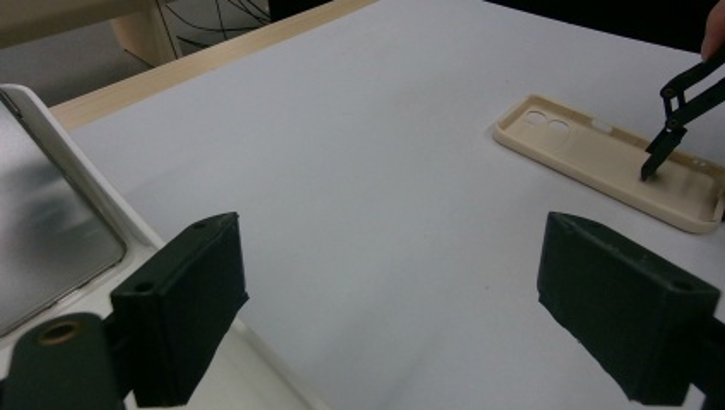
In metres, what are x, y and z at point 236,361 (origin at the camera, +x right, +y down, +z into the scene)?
(-0.065, 0.081, 0.191)

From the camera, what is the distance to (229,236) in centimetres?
9.1

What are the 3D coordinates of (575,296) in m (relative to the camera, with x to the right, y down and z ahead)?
(0.049, 0.021, 0.084)

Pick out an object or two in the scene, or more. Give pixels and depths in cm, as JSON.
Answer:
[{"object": "case", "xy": [590, 149], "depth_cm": 31.8}]

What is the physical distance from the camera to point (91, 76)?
5.720ft

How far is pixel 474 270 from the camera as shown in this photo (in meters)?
0.234

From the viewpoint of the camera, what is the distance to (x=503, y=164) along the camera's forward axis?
0.307m

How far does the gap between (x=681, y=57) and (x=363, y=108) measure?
0.386 metres

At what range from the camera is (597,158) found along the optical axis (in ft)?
1.026

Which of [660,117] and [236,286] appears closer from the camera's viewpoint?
[236,286]

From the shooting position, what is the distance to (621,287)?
7.2cm

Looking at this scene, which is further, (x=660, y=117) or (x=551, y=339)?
(x=660, y=117)

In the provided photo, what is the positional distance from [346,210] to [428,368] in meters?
0.119

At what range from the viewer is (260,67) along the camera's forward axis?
1.354 ft

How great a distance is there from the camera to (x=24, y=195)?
0.195 metres

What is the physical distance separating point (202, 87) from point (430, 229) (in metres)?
0.281

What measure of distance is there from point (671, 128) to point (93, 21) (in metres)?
1.749
